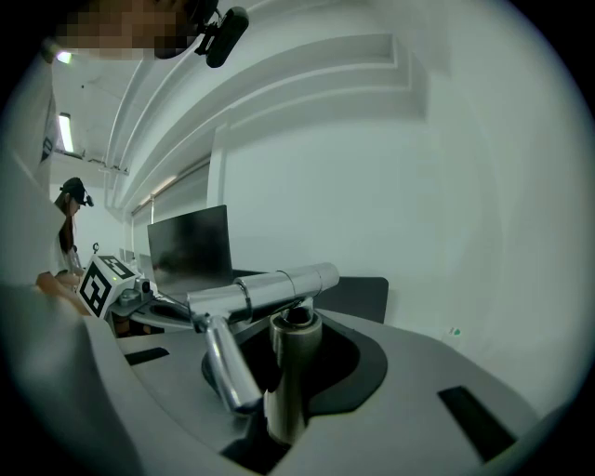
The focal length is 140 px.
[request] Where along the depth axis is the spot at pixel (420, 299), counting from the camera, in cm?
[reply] About 33.2 cm
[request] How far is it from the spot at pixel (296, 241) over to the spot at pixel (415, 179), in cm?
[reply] About 42.7 cm
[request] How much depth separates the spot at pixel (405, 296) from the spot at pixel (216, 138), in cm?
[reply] About 24.0 cm
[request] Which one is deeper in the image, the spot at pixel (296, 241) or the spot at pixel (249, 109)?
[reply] The spot at pixel (249, 109)
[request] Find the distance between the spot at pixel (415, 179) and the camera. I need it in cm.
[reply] About 33.8 cm
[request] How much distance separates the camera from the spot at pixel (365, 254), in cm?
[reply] About 39.4 cm
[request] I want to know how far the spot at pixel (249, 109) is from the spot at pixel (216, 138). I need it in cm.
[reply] About 23.1 cm
